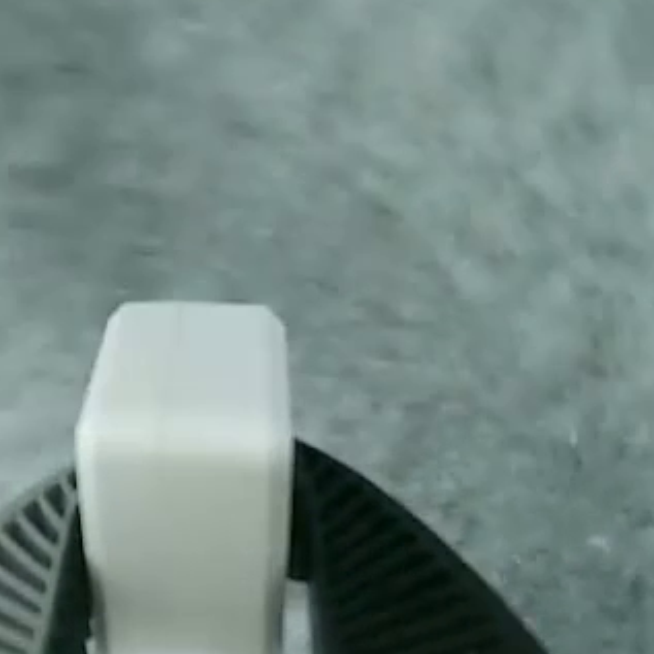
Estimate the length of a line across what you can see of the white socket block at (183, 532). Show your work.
Physical size: about 2.3 cm
Edges: (83, 532), (287, 532)
Size in pixels = 287 - 83 = 204 px
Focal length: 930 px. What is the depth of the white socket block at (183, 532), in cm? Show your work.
Depth = focal length * physical size / size in pixels = 930 * 2.3 / 204 = 10.5 cm
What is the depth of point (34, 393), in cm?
18.5
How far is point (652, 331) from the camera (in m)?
0.17
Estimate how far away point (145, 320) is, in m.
0.11
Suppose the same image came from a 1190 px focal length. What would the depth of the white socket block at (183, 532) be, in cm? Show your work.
Depth = focal length * physical size / size in pixels = 1190 * 2.3 / 204 = 13.4 cm
